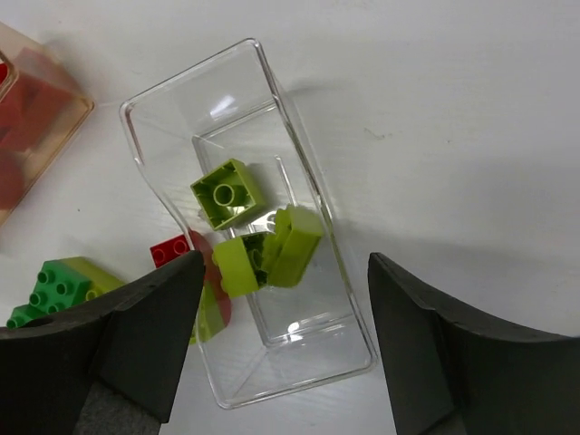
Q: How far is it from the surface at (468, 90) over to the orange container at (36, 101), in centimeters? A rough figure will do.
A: Approx. 27 cm
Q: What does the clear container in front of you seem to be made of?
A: Transparent plastic
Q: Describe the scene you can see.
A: A clear rectangular container sits on a white surface with a few lime green toy bricks inside it. More bricks in red and green lie beside it on the left, and part of another container holding red items shows in the upper left corner. Two dark gripper fingers reach in from the bottom of the view.
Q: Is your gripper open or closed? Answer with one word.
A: Open
